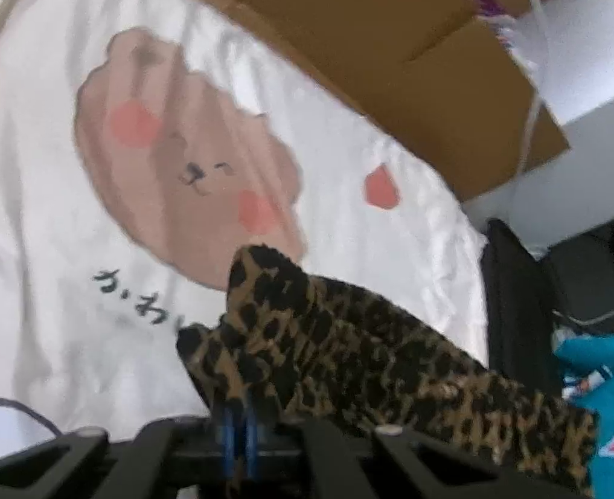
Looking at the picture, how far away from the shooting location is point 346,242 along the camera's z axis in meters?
0.423

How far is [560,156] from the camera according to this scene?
1.934 ft

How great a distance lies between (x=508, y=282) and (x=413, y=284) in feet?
0.734

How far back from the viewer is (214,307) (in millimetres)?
288

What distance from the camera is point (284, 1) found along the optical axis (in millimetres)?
514

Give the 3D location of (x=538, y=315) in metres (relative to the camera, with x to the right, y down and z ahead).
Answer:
(0.381, 0.095, 0.665)

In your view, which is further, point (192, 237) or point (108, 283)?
point (192, 237)

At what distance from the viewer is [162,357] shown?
0.808 feet

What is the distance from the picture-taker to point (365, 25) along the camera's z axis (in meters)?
0.520

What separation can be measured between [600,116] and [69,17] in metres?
0.644

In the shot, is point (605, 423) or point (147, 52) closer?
point (147, 52)

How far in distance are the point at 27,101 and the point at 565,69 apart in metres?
0.712

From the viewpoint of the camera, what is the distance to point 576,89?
556 millimetres

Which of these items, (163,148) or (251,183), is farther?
(251,183)

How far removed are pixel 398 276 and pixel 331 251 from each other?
102 mm

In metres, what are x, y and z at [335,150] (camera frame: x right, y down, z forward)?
(0.032, -0.105, 0.475)

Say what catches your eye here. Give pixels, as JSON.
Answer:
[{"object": "brown-and-black leopard-print fabric garment", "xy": [371, 368]}]

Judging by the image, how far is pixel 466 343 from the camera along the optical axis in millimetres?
522
